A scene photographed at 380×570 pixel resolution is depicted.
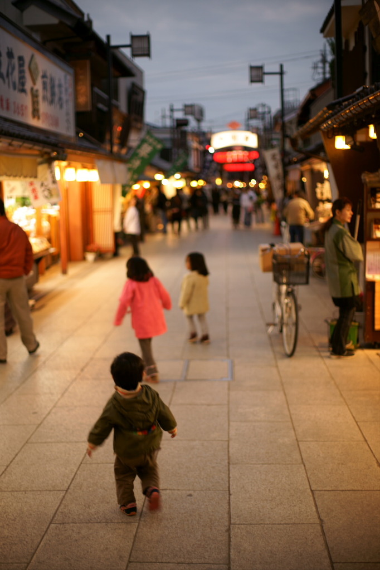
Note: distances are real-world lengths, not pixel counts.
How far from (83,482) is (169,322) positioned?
251 inches

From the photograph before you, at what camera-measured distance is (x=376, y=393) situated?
23.9 ft

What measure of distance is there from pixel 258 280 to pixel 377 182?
7.54 m

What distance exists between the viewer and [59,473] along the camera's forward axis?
5.38 m

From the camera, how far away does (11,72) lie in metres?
11.3

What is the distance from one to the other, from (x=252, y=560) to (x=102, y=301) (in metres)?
9.76

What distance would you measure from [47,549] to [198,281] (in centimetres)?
576

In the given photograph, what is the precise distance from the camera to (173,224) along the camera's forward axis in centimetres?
3097

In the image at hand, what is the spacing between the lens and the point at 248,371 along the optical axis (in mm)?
8398

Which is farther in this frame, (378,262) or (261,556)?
(378,262)

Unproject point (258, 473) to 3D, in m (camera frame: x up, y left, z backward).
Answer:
(-1.56, -0.57, -5.32)

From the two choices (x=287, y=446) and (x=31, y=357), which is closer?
(x=287, y=446)

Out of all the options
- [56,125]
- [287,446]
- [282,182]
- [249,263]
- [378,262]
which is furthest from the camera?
[282,182]

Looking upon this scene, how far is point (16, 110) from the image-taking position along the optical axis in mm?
11562

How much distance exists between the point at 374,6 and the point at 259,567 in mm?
4362

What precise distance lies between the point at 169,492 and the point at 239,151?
92.9ft

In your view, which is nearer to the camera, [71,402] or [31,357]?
[71,402]

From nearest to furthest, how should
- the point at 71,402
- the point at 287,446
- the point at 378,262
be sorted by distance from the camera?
1. the point at 287,446
2. the point at 71,402
3. the point at 378,262

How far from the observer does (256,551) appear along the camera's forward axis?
412 centimetres

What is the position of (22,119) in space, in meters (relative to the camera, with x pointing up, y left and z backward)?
(3.08, 3.13, -11.99)

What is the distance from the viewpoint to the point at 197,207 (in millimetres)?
33312

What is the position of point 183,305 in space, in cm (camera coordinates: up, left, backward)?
(-31, 10, -964)

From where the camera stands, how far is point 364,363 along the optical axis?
27.8 ft
